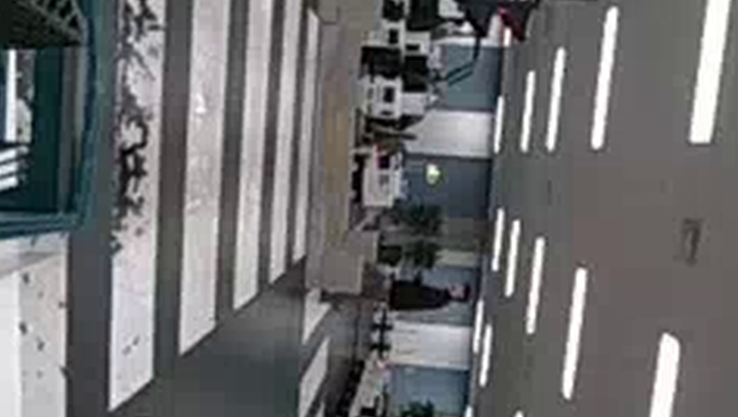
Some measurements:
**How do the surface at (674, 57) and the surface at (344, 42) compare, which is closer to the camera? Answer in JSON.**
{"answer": "surface at (674, 57)"}

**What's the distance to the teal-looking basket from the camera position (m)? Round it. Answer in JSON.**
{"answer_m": 0.4}

